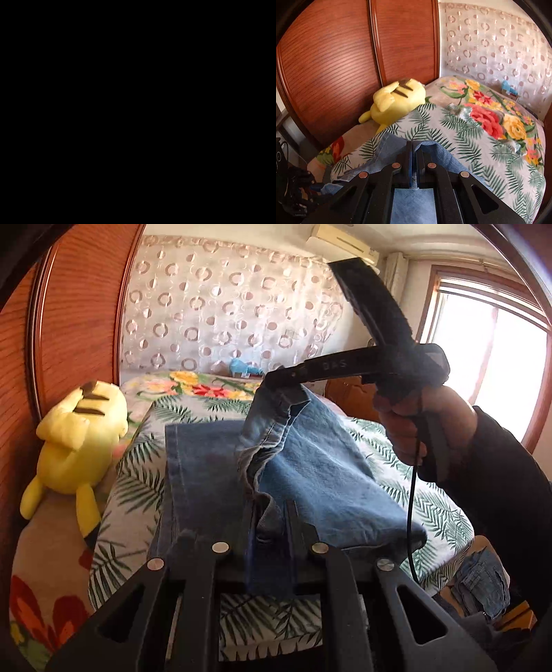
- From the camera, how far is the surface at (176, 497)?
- 20.1 cm
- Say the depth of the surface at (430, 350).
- 10.3 cm
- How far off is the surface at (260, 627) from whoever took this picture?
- 13.5 cm
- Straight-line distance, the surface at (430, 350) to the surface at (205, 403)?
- 41.2 cm
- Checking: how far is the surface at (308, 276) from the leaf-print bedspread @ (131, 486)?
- 231.5 cm
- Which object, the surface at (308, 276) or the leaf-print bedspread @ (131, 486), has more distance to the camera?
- The surface at (308, 276)
